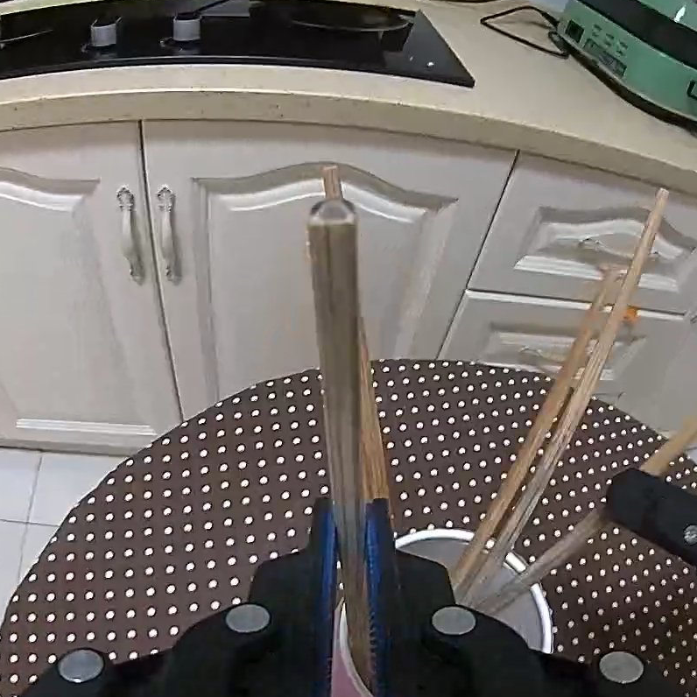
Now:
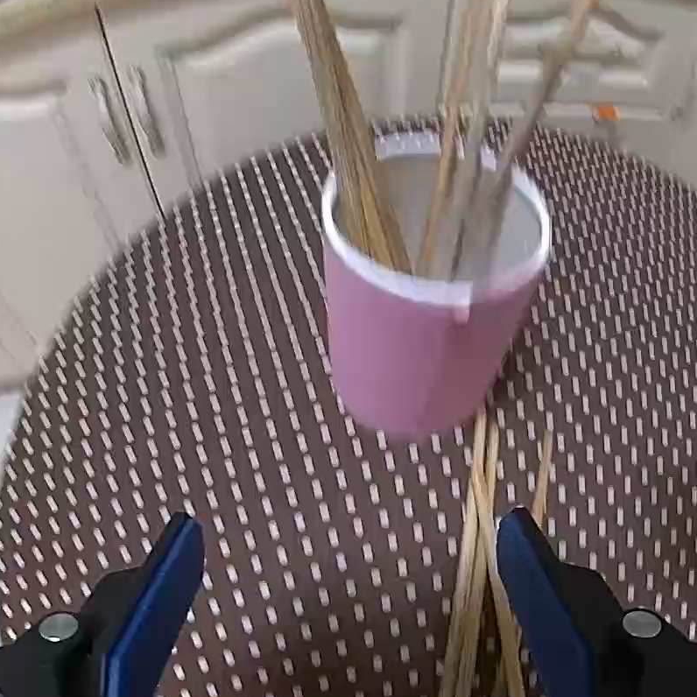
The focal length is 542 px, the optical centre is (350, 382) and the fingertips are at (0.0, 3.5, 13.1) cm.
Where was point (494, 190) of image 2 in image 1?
[508, 595]
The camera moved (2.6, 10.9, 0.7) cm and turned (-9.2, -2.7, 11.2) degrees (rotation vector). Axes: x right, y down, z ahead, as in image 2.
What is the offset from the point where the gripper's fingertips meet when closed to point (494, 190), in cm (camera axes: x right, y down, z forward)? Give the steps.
In image 1: (508, 595)
Lens distortion: too large to triangulate
Estimated depth ≈ 19.2 cm
Right of the camera ≈ 5.5 cm
Down from the camera ≈ -7.3 cm
From the fingertips = (right, down, depth) - fingertips = (5.5, -7.3, 19.2) - (0.0, 3.5, 13.1) = (5.5, -10.8, 6.1) cm
Would the fingertips close on that exact spot? no
